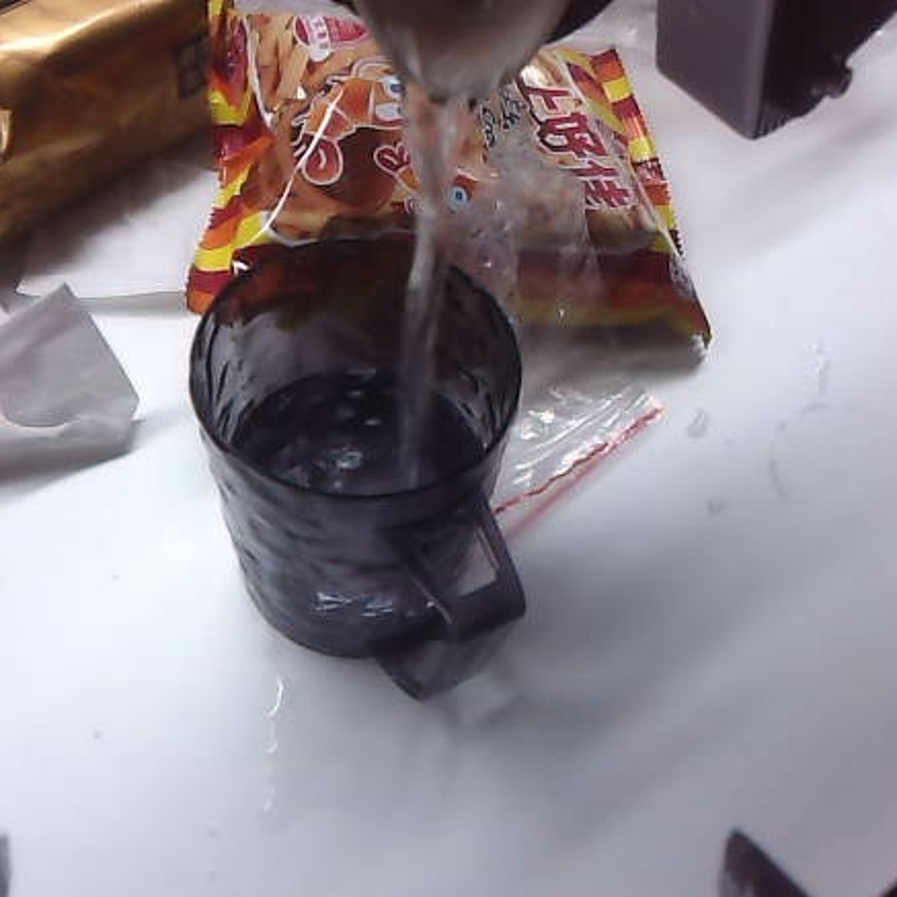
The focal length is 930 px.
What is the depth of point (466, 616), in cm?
20.0
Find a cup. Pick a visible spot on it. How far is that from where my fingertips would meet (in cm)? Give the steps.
Where the fingertips would meet: at (351, 868), depth ≈ 9.5 cm
Cup: at (354, 471), depth ≈ 27.4 cm
Forward = object depth − fingertip depth = 27.4 − 9.5 = 17.9 cm
Right of the fingertips ≈ -1.7 cm
Down from the fingertips ≈ -4.5 cm
Straight-line distance = √(forward² + right² + down²) = √(17.9² + (-1.7)² + (-4.5)²) = 18.5 cm
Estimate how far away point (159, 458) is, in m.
0.306
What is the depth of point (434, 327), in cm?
24.8
